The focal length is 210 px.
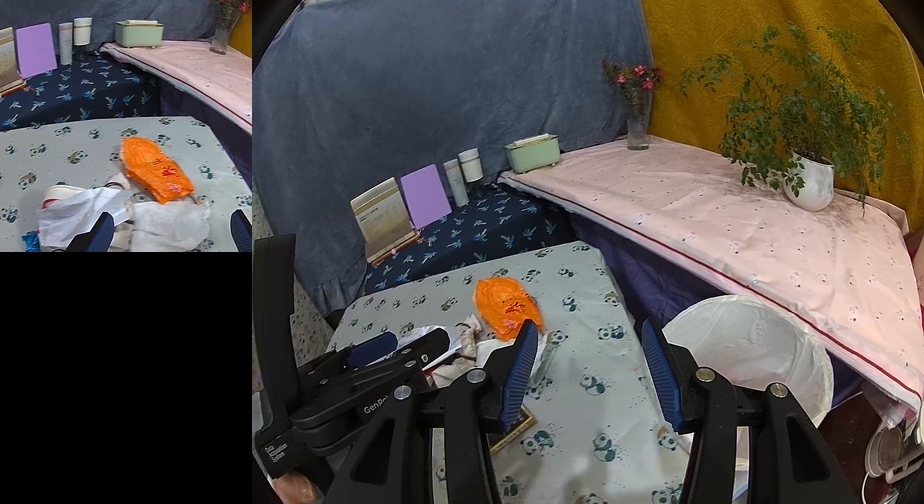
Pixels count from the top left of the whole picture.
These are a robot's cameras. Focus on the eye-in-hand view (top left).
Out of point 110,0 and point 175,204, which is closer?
point 175,204

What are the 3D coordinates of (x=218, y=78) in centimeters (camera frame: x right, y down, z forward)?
(30.6, -17.4, 64.1)

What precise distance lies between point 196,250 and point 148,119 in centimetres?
30.8

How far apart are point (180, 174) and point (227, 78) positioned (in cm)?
50.9

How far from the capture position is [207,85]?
53.4 centimetres

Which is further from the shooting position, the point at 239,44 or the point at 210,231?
the point at 239,44

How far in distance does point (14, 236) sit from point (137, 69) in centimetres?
74.0

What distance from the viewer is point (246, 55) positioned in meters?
1.014

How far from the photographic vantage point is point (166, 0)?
2.984ft

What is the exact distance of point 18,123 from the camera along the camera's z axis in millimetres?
529

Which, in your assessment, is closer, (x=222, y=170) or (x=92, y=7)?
(x=222, y=170)

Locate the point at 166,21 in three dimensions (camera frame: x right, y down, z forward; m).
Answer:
(0.189, -0.577, 0.996)

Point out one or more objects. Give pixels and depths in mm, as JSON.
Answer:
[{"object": "flower vase", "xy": [222, 32], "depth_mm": 941}, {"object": "green box", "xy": [139, 32], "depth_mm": 807}, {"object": "orange plastic bag", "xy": [155, 168], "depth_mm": 294}, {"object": "white plastic bag", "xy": [77, 216], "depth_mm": 196}, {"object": "blue scrap", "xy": [32, 247], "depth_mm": 205}, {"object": "panda-print table", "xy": [4, 175], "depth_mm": 325}]

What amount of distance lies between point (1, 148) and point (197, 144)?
419 millimetres

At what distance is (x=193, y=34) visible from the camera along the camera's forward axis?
111.0cm

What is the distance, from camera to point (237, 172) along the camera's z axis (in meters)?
0.331

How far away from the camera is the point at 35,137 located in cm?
41.2

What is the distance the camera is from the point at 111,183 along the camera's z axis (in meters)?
0.273
